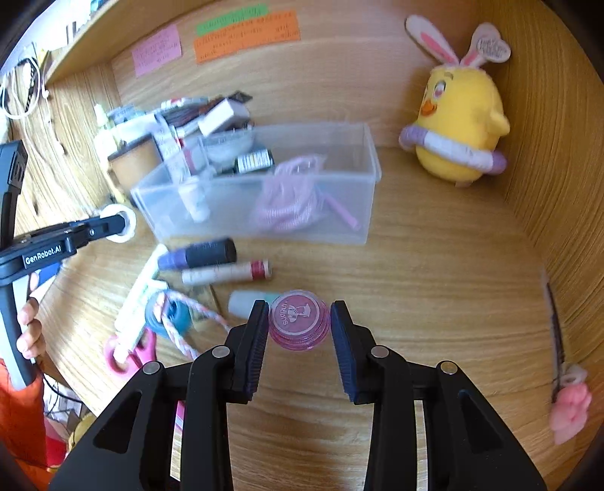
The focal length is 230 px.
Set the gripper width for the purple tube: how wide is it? 2.3 centimeters
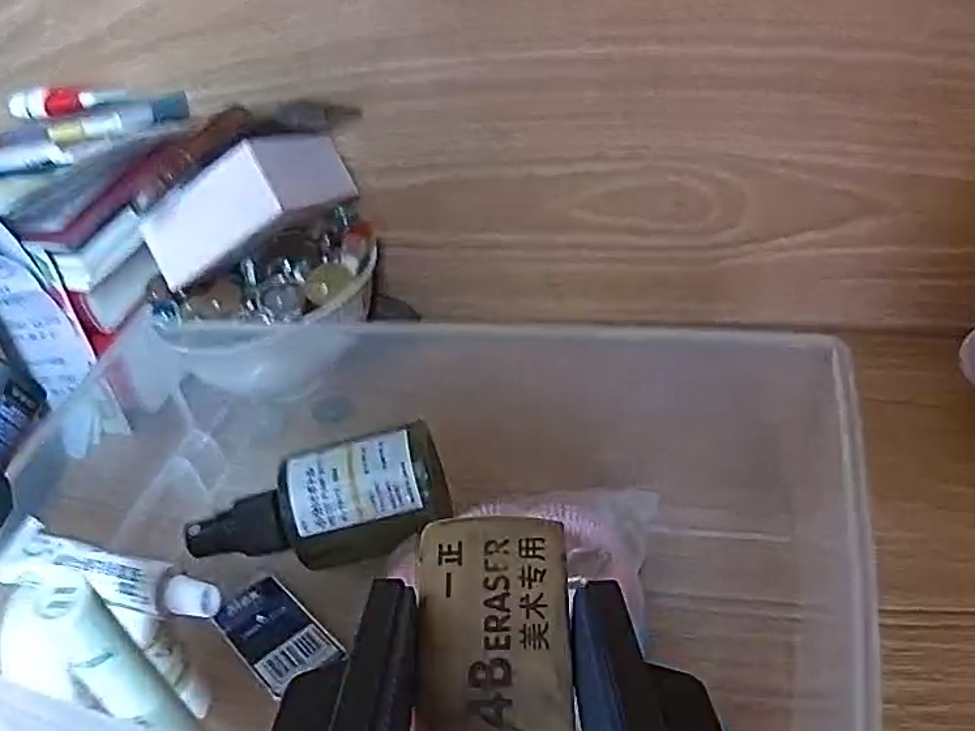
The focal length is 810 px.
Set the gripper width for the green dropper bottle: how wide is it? 3.9 centimeters
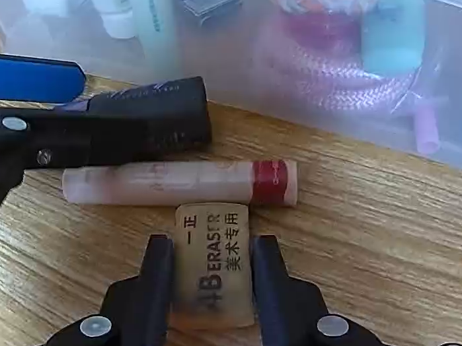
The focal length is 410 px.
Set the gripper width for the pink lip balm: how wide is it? 1.5 centimeters
